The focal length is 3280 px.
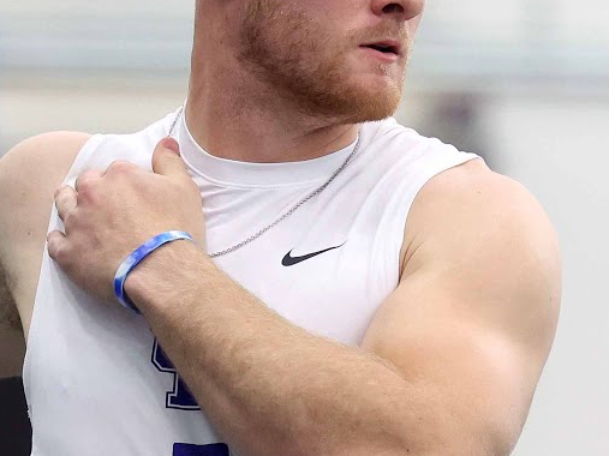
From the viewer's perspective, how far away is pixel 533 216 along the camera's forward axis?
174 inches

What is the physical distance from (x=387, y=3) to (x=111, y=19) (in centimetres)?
1354

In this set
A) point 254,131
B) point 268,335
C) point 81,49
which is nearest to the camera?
point 268,335

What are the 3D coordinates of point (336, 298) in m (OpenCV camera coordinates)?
(0.04, 0.09, 4.41)

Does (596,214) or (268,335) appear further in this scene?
(596,214)

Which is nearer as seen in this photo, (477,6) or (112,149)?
(112,149)

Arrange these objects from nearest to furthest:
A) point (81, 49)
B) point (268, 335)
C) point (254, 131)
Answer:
point (268, 335) < point (254, 131) < point (81, 49)

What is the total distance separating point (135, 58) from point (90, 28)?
21.0 inches

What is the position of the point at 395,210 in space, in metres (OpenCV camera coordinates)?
(0.13, -0.02, 4.54)

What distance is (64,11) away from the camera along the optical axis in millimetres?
18268

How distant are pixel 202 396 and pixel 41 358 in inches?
26.4

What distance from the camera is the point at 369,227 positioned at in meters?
4.56

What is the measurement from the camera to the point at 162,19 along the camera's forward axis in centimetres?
1803

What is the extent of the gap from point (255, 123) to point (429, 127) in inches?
470

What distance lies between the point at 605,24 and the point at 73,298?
14.3 m

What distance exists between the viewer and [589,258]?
704 inches

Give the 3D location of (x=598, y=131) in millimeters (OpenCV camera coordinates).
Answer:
(1621, -534, 18157)

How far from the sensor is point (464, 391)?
3934mm

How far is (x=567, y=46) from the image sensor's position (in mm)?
18391

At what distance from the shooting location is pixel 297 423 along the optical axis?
3.88 m

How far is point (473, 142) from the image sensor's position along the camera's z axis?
16.8 m

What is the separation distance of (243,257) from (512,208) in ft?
1.36

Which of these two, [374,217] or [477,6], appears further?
[477,6]
